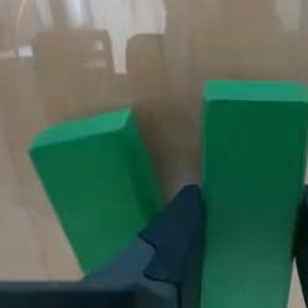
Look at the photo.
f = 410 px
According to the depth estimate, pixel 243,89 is 8.8 cm from the camera.
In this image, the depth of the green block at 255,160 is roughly 8.6 cm.
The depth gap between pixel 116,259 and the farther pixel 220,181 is 2.1 cm.
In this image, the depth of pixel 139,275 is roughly 6.3 cm.
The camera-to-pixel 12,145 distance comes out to 12.2 cm.
